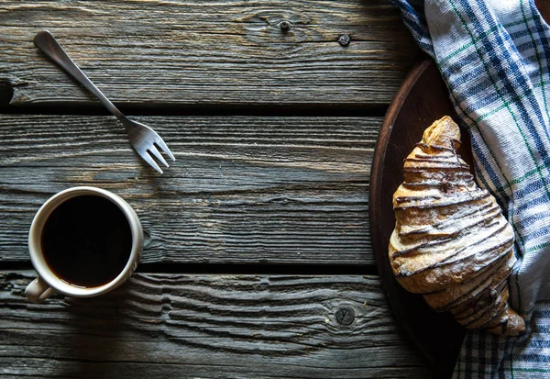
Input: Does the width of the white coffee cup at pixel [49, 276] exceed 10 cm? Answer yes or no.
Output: No.
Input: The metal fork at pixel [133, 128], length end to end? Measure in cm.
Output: Roughly 14.0 cm.
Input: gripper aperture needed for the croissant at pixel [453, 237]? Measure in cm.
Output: Close to 8.1 cm.
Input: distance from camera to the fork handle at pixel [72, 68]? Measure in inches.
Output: 23.3 in.
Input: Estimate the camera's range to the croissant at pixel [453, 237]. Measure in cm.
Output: That's 51.6 cm.
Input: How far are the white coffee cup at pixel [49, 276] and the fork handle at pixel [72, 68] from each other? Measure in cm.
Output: Around 16.1 cm, point to point.
